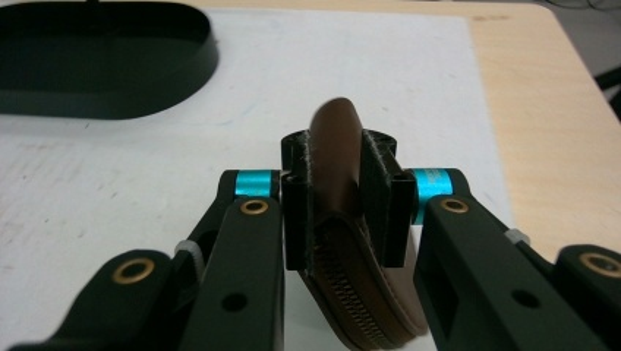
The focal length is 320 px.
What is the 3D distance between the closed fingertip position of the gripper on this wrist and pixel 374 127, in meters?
0.148

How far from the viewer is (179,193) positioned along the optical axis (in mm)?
221

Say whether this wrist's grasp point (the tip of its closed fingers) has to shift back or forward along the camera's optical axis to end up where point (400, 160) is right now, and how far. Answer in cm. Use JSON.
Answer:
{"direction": "forward", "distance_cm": 11.4}

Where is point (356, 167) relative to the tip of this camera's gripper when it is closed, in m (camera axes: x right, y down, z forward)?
(0.009, -0.010, 0.013)

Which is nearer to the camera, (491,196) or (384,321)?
(384,321)

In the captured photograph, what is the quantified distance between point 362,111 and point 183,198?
152mm

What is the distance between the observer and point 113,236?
203 millimetres

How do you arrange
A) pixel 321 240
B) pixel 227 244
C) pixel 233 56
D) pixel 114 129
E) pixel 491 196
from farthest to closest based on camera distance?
pixel 233 56 > pixel 114 129 > pixel 491 196 > pixel 321 240 > pixel 227 244

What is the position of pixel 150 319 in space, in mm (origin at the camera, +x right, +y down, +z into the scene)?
(-26, 23, 51)

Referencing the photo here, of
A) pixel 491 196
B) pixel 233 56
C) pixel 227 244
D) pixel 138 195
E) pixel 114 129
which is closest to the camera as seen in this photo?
pixel 227 244

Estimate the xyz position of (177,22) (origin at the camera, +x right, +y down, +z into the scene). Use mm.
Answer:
(-146, -169, 349)

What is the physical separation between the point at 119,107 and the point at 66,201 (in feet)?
0.284

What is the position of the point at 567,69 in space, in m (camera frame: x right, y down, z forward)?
(0.225, -0.093, 0.276)

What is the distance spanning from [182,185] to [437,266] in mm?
194

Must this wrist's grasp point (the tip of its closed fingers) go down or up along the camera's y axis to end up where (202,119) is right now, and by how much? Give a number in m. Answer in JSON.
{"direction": "up", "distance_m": 0.054}

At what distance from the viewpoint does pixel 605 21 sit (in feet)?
4.564

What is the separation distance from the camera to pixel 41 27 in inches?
14.68

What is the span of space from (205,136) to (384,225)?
202mm

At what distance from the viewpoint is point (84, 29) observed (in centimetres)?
36.7

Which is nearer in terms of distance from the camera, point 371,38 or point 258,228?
point 258,228

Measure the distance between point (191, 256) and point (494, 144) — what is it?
0.749 feet

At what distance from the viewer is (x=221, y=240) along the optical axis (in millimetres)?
65

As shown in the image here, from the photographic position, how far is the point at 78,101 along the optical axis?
0.262 meters

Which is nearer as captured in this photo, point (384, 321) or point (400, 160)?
point (384, 321)

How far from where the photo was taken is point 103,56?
0.337m

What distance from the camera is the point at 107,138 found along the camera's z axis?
0.261m

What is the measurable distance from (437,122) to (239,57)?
203 millimetres
